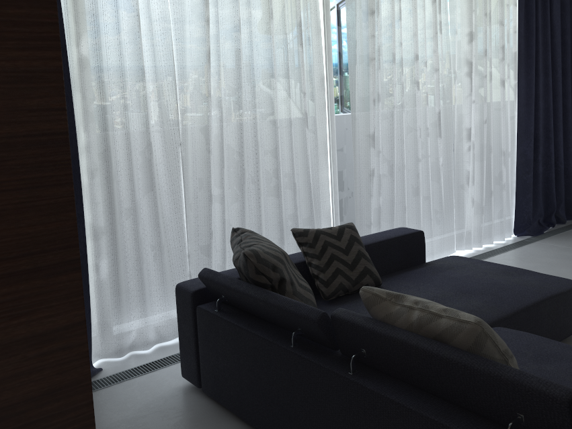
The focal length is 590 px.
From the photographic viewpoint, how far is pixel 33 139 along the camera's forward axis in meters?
1.21

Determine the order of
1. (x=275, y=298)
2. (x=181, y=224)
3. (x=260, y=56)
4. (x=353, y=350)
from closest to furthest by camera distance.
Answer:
(x=353, y=350) → (x=275, y=298) → (x=181, y=224) → (x=260, y=56)

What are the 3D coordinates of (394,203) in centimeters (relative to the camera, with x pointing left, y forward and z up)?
(-79, 435, 9)

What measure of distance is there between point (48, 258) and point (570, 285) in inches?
110

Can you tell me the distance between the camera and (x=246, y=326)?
7.92 feet

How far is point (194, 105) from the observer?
3363 millimetres

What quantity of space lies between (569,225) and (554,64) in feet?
5.06

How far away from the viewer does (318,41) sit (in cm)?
383

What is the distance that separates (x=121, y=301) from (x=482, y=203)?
125 inches

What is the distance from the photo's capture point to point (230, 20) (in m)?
3.40

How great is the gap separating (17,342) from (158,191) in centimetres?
208

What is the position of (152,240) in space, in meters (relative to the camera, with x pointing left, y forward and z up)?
(0.74, 3.27, -0.14)

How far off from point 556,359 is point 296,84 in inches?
87.3

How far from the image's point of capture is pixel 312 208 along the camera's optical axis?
392cm

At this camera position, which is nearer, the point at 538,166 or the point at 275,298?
the point at 275,298

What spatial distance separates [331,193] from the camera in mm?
4169

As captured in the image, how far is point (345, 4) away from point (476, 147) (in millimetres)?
1704

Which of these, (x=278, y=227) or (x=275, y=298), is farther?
(x=278, y=227)

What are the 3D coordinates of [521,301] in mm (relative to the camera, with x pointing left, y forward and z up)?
(-1137, 2945, -414)

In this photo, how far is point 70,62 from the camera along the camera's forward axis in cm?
286

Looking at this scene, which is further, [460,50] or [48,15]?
[460,50]

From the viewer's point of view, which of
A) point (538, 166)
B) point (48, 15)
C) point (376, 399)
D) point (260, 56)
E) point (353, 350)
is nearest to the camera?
point (48, 15)

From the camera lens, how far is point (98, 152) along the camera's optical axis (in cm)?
301
